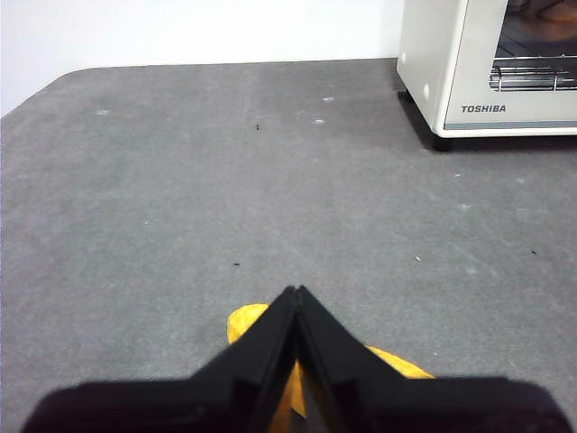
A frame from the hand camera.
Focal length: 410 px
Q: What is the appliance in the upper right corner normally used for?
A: It is normally used for toasting, baking or heating food.
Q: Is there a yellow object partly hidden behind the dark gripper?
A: Yes, there is.
Q: Which has the lower depth value, the spot at x=375, y=142 or the spot at x=360, y=343? Answer in a sentence.
A: Comparing the spot at x=375, y=142 and the spot at x=360, y=343, the smaller distance from the camera belongs to the spot at x=360, y=343.
Q: I want to know how far the oven at pixel x=434, y=62 is from the spot at x=446, y=154. Answer in a sentence.
A: In the real scene, the oven at pixel x=434, y=62 and the spot at x=446, y=154 are separated by 9.0 cm, point to point.
Q: Looking at this photo, what's the depth of the oven at pixel x=434, y=62? Answer in a sentence.
A: In camera coordinates, the oven at pixel x=434, y=62 has a depth of 40.1 cm.
Q: Is it the case that the spot at x=416, y=371 is closer to the camera than the spot at x=231, y=245?
A: Yes
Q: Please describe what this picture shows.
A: The picture shows a mostly bare grey surface with a white appliance at the upper right and a dark gripper in front of a yellow item at the bottom.
